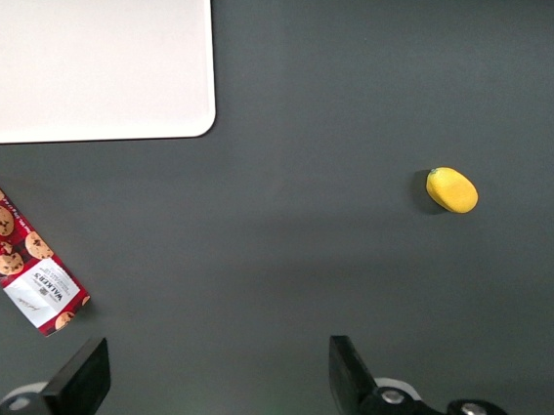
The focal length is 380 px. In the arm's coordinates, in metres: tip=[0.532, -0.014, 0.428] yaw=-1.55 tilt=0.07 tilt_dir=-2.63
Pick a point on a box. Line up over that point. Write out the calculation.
Box: pixel (7, 253)
Where the gripper would land: (225, 192)
Error right in the image ≈ -0.288 m
Error up in the image ≈ -0.067 m
Image right, in the arm's axes = (cos(yaw), sin(yaw)) = (cos(-1.55), sin(-1.55)) = (0.021, -1.000)
Image up, in the arm's axes = (-sin(yaw), cos(yaw)) = (1.000, 0.021)
Move = error right * image right + error up * image up = -0.288 * (0.021, -1.000) + (-0.067) * (1.000, 0.021) = (-0.073, 0.287) m
New position = tip + move = (0.532, -0.014) + (-0.073, 0.287) = (0.459, 0.273) m
Distance to move = sqrt((-0.073)^2 + 0.287^2) = 0.296 m
Lined up before the move (within 0.02 m)? 0.296 >= 0.02, so no
